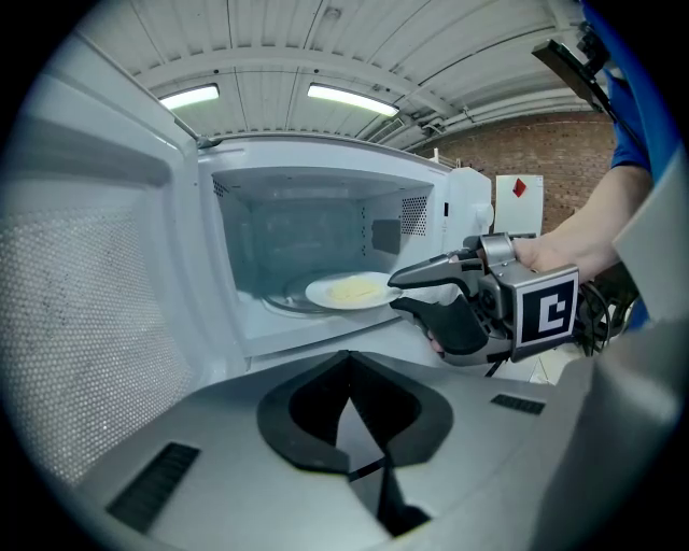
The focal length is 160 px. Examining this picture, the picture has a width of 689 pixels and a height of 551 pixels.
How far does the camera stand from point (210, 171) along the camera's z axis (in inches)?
4.07

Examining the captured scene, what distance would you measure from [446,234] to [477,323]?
0.164 m

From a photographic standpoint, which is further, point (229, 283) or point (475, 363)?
point (229, 283)

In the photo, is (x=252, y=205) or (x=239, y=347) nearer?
(x=239, y=347)

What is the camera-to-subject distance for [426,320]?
0.164 metres

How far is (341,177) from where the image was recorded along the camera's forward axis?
0.585ft

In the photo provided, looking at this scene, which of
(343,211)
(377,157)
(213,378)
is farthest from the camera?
(343,211)

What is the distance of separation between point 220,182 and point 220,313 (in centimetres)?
13.1

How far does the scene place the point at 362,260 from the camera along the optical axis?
1.511 ft

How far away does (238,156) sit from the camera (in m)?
0.110

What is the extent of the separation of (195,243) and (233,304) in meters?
0.074

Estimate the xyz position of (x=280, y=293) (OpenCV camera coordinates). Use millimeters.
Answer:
(-108, 32, 259)

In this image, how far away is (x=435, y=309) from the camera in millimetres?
170

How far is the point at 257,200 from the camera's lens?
0.303 metres

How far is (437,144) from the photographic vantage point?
2.208 meters

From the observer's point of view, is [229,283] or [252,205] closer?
[229,283]

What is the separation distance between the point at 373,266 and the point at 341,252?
0.330 ft

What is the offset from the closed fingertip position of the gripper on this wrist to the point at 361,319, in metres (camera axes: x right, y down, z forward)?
(0.014, 0.008, 0.106)

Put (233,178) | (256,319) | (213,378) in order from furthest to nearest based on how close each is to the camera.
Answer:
(256,319), (233,178), (213,378)

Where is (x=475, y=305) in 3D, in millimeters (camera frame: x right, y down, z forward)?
(135, 32, 141)

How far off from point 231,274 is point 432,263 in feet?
0.709

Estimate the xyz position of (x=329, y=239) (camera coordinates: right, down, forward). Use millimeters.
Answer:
(-41, -94, 433)

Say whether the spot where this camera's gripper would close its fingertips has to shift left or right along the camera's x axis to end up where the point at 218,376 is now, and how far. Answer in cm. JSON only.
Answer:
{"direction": "left", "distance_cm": 11.3}

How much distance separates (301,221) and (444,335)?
1.240 ft

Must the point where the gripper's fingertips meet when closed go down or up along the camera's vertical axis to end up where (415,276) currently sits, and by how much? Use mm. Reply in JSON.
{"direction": "up", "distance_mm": 51}

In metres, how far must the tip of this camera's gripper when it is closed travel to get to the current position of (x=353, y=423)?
0.088

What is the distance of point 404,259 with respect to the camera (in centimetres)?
30.2
